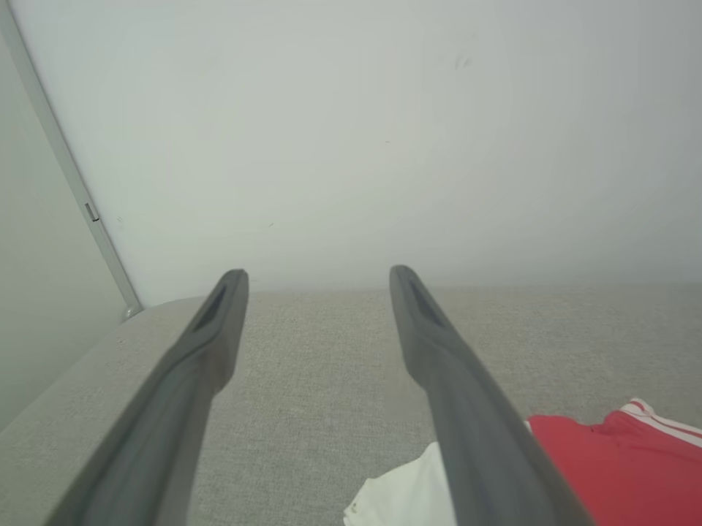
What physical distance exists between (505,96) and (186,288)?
659mm

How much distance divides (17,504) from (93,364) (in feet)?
0.56

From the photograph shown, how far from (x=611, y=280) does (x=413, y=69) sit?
1.471 feet

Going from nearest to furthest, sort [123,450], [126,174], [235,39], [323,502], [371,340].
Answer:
1. [123,450]
2. [323,502]
3. [371,340]
4. [235,39]
5. [126,174]

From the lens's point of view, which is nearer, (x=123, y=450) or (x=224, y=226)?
(x=123, y=450)

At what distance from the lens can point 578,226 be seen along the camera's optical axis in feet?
1.78

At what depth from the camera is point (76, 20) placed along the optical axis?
49.6 centimetres

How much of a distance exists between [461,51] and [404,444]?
466 mm

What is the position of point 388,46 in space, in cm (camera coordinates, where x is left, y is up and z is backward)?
(-5.0, 29.1, -46.9)

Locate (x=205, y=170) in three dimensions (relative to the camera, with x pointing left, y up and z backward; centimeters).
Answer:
(24.7, 15.7, -59.1)

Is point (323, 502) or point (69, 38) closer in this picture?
point (323, 502)

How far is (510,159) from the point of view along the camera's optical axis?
51.3 cm

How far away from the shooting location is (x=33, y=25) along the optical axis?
0.51 metres

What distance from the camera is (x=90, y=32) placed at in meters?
0.50

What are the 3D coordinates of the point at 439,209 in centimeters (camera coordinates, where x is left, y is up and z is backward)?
(-13.8, 8.5, -56.3)

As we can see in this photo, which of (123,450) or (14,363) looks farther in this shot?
(14,363)

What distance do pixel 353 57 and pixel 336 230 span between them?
10.30 inches

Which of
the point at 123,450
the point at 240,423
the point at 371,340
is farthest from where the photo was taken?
the point at 371,340

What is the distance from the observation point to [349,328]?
0.39 metres

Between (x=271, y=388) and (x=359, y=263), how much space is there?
0.34 metres

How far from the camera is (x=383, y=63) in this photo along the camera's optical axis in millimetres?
479

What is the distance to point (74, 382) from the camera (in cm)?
37.8

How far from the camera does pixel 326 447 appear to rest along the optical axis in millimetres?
262
